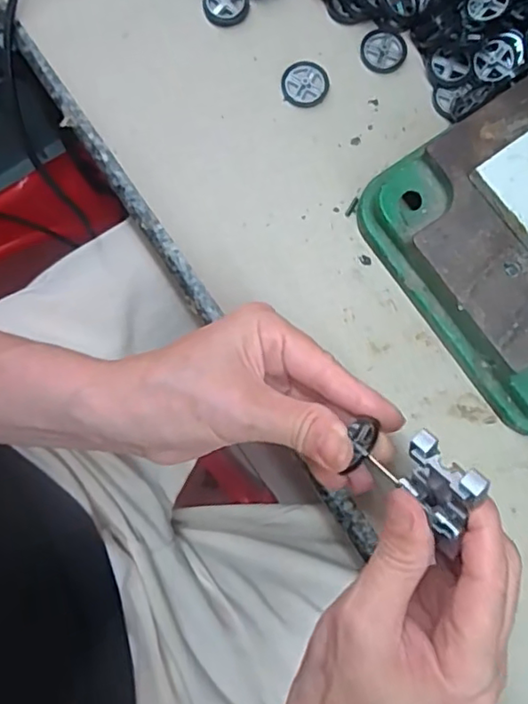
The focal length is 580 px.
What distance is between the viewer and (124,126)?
0.339 meters

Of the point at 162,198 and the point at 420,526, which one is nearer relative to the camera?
the point at 420,526

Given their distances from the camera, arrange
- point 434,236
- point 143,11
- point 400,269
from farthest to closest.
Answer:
point 143,11, point 400,269, point 434,236

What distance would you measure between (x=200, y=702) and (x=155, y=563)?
9.9 cm

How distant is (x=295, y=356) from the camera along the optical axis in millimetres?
263

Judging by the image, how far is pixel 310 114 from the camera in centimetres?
33.1

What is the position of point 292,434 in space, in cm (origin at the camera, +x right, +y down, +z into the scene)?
(1.2, 3.3, 25.0)

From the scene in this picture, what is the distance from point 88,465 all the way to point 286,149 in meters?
0.259

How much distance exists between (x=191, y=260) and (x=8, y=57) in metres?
0.227

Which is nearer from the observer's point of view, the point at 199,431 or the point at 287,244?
the point at 199,431

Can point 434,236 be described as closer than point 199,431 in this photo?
No

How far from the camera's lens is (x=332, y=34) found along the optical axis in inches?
13.06

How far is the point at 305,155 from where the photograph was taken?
0.328m

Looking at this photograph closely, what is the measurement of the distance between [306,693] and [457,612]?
0.074 meters

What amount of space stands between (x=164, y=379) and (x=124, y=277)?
215 millimetres

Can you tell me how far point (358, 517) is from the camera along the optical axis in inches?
12.33

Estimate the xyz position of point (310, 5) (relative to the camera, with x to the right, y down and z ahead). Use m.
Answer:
(0.028, -0.213, 0.334)

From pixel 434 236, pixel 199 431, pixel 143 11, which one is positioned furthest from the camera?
pixel 143 11

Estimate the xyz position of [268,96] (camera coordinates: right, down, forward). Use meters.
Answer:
(0.003, -0.153, 0.332)

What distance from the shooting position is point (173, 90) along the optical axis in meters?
0.337

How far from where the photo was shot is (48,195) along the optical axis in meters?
0.611

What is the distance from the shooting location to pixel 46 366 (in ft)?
0.914

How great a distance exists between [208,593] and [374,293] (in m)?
0.290
